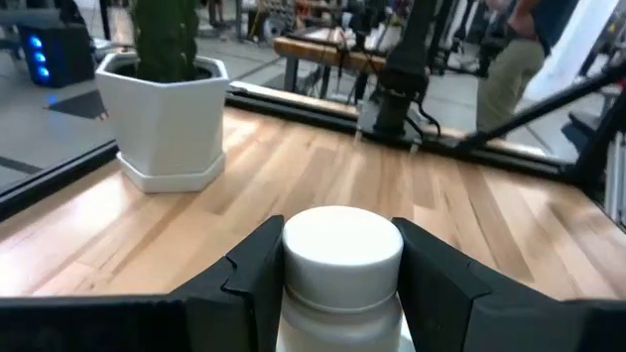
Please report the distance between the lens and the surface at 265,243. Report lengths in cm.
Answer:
8.4 centimeters.
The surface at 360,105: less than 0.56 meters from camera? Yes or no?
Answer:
No.
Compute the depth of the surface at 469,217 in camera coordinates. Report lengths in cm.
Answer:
44.8 centimeters.
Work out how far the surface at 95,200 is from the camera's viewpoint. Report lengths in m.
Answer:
0.365 meters.
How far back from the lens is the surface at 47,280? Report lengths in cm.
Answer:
27.0 centimeters.
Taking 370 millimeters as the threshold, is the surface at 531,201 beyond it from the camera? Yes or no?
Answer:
Yes.
